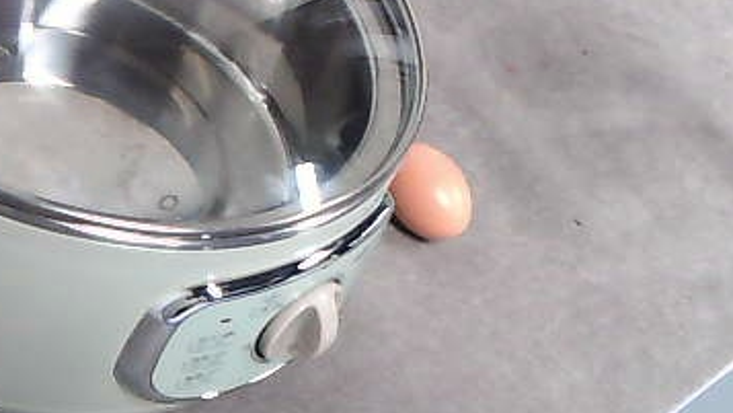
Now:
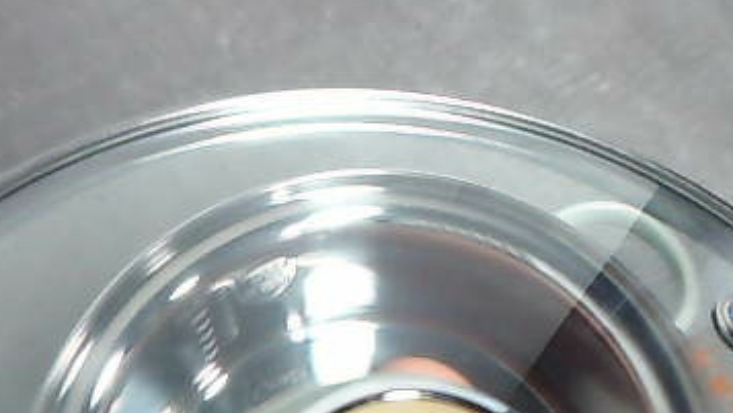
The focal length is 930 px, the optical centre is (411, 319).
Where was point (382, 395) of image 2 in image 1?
out of view
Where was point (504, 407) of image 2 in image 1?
out of view
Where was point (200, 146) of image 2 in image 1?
out of view
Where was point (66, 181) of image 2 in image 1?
out of view
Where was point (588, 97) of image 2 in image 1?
out of view
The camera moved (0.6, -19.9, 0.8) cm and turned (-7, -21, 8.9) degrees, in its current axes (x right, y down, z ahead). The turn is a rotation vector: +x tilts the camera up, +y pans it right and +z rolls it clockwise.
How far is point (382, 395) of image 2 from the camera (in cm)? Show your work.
In image 1: out of view, so can't triangulate
Depth by eye ≈ 11.8 cm
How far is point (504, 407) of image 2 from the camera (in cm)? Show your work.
In image 1: out of view, so can't triangulate
Depth by eye ≈ 11.8 cm
